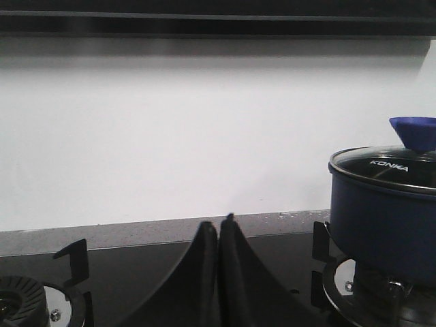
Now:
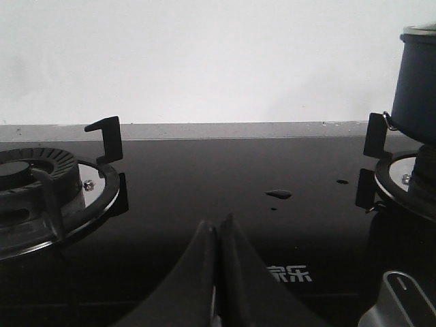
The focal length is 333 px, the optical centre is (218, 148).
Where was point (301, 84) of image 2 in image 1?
[257, 180]
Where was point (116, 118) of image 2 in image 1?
[83, 241]
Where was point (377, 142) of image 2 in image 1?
[322, 248]
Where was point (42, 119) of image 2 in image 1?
[8, 226]
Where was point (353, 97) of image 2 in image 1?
[305, 189]
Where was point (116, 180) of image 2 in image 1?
[83, 306]
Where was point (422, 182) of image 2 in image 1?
[362, 291]
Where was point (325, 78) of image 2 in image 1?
[278, 174]
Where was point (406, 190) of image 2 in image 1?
[349, 299]
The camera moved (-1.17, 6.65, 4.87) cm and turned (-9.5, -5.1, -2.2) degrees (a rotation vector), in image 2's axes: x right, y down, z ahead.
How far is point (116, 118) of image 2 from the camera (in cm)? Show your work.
Same point in image 1: (83, 241)
Lens distortion: small
With the camera's turn undone = (83, 241) rotated by (9.5, 5.1, 2.2) degrees = (118, 177)
Shift in y = 177 - 118 = 59 px
Pixels from centre = 177 - 148 = 29 px
Depth = (focal length * move down - pixels from centre * move ahead) / shift = (333 * 6.65 - 29 * 4.87) / 59 = (2214.45 - 141.23) / 59 = 2073.22 / 59 = 35.1 cm
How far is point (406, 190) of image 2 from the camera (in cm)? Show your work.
Same point in image 1: (349, 299)
Lens distortion: small
With the camera's turn undone = (349, 299) rotated by (9.5, 5.1, 2.2) degrees = (371, 246)
Shift in y = 246 - 190 = 56 px
Pixels from centre = 246 - 148 = 98 px
Depth = (focal length * move down - pixels from centre * move ahead) / shift = (333 * 6.65 - 98 * 4.87) / 56 = (2214.45 - 477.26) / 56 = 1737.19 / 56 = 31.0 cm
